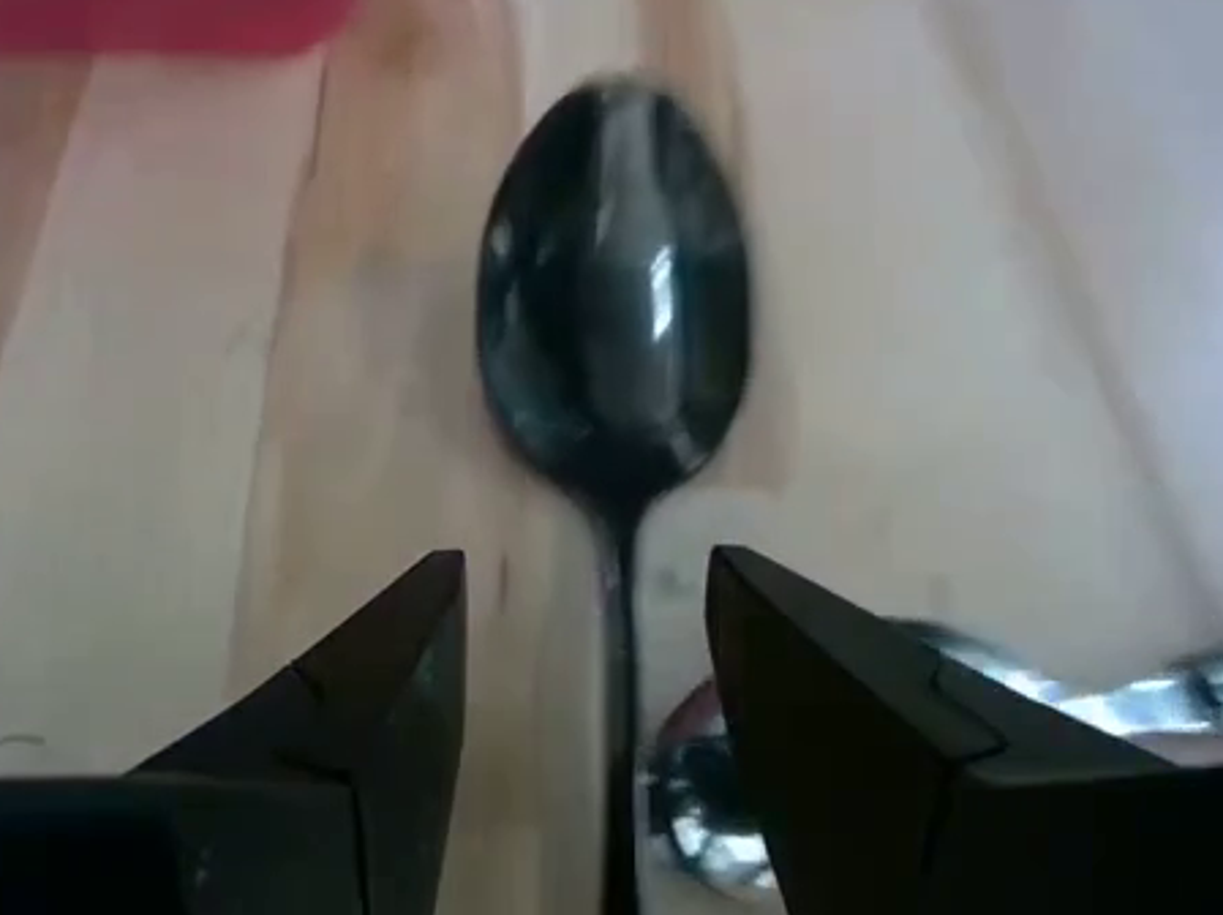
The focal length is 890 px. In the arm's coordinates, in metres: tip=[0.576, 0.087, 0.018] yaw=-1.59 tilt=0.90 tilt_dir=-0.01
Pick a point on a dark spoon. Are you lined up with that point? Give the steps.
Dark spoon: pixel (619, 270)
Spot straight below the gripper: (597, 648)
Error right in the picture: about 0.004 m
Error up in the picture: about 0.048 m
Picture right, in the arm's axes = (cos(yaw), sin(yaw)) = (cos(-1.59), sin(-1.59)) = (-0.019, -1.000)
Picture up, in the arm's axes = (-sin(yaw), cos(yaw)) = (1.000, -0.019)
Move = error right * picture right + error up * picture up = 0.004 * (-0.019, -1.000) + 0.048 * (1.000, -0.019) = (0.048, -0.005) m
New position = tip + move = (0.576, 0.087) + (0.048, -0.005) = (0.624, 0.082) m
Distance to move = sqrt(0.048^2 + (-0.005)^2) = 0.048 m
Lined up (within 0.02 m)? 0.048 >= 0.02, so no
